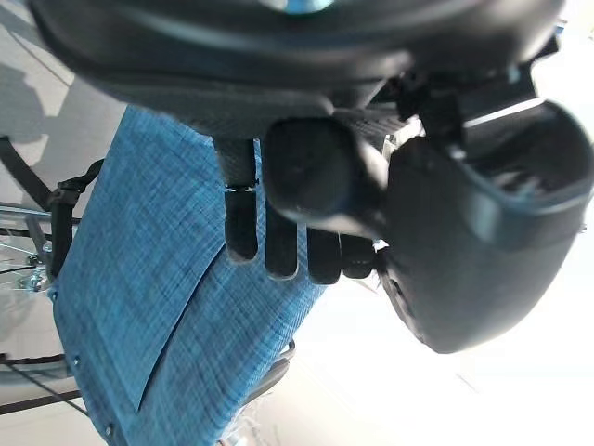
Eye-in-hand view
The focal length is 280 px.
Query: Camera-to-spot at pixel (312, 137) range? In centimeters, please.
Result: About 6.9 cm
Query: Camera-to-spot at pixel (101, 333) range? In centimeters, please.
Result: About 35.7 cm
Query: Camera-to-spot at pixel (397, 177) range? In centimeters, please.
Result: About 6.8 cm
Query: Camera-to-spot at pixel (275, 206) range? In centimeters, please.
Result: About 7.5 cm
Query: Camera-to-spot at pixel (89, 334) range? In centimeters, please.
Result: About 37.5 cm
Query: Camera-to-spot at pixel (26, 186) range? In centimeters, please.
Result: About 57.3 cm
Query: Depth to the spot at pixel (204, 282), please. In centimeters, please.
Result: About 26.9 cm
